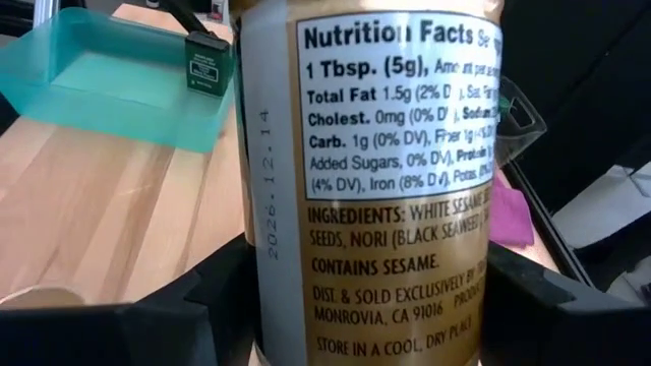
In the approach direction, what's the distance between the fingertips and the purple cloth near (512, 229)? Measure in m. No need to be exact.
0.32 m

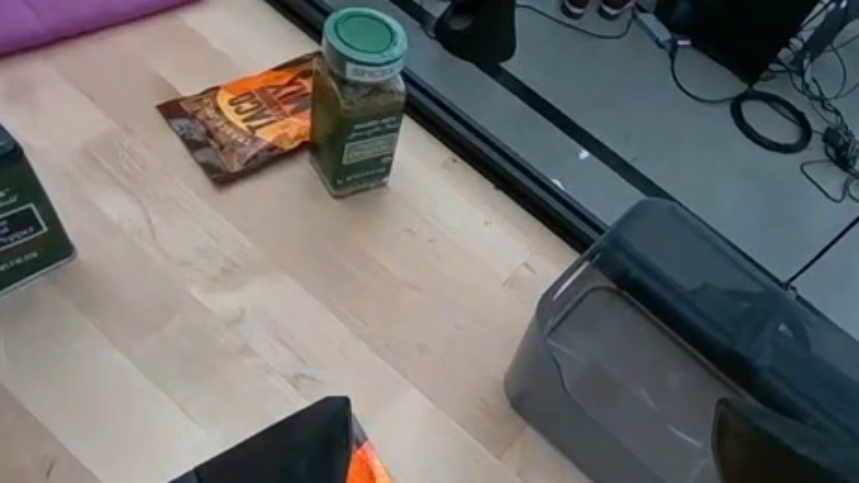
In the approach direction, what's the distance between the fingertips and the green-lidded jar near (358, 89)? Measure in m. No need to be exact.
0.25 m

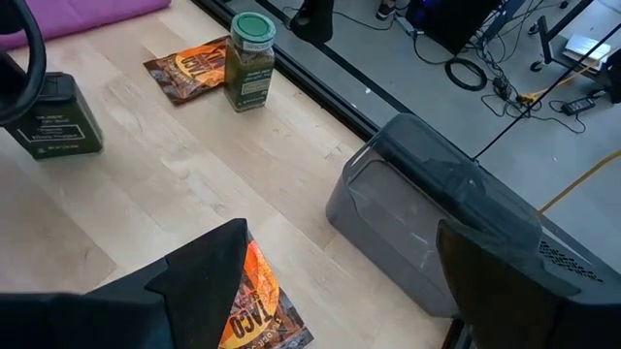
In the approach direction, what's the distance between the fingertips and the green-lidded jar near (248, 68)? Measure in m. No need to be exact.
0.26 m

